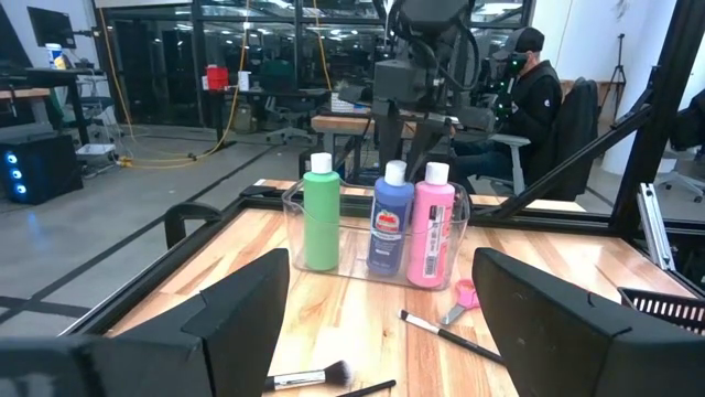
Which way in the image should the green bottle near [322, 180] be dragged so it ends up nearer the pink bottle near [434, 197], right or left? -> right
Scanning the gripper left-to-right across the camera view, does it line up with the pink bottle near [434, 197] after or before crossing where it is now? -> after
